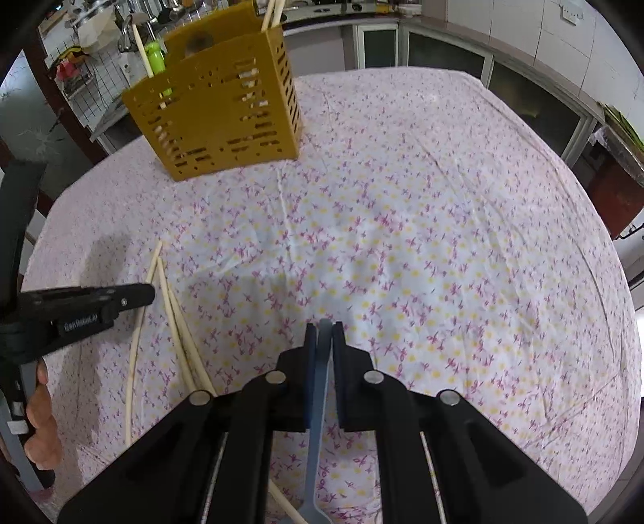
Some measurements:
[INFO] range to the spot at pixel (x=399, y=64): 103.0 centimeters
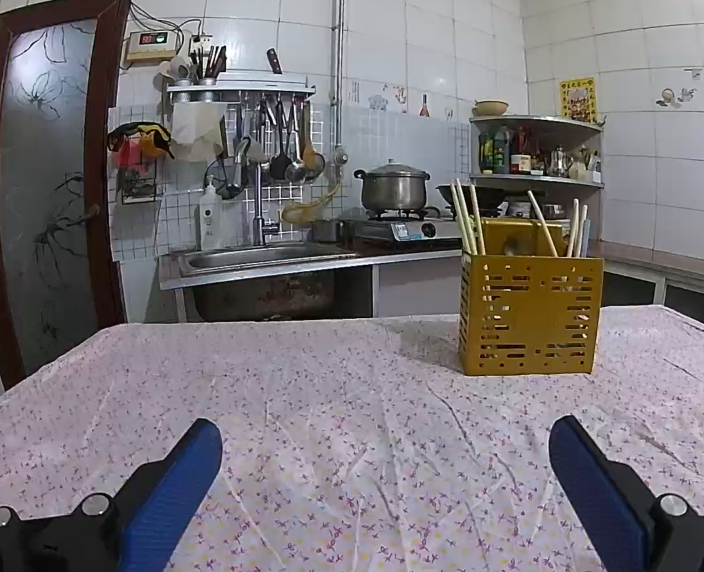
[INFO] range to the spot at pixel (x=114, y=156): 126.4 centimeters
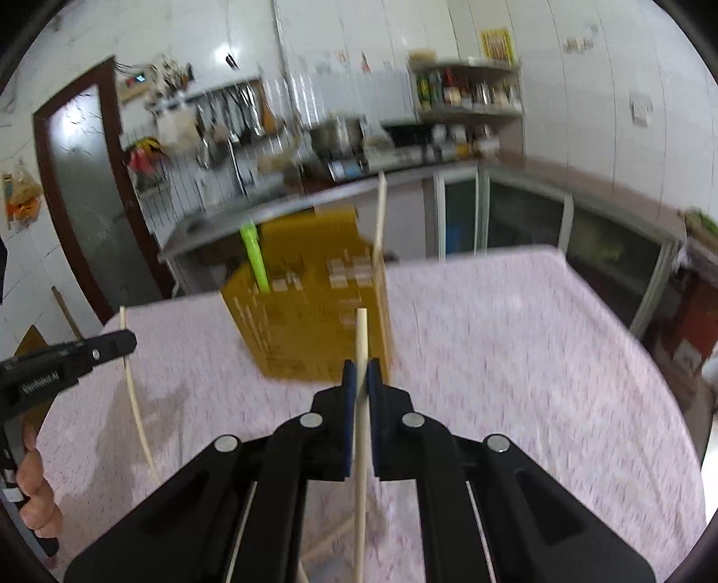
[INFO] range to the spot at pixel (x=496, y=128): 152.9 centimeters
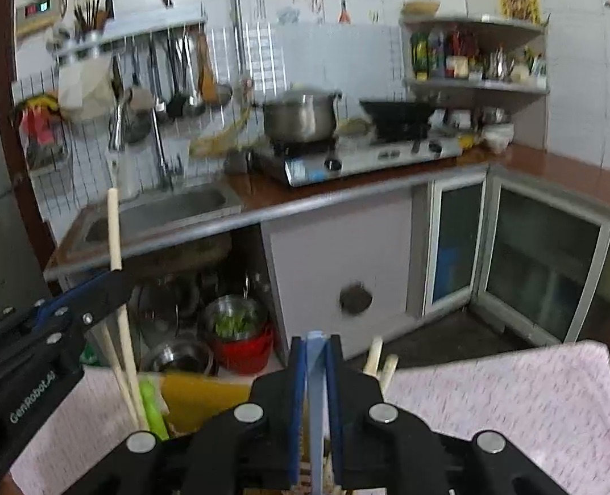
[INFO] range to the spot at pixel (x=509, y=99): 153.0 centimeters
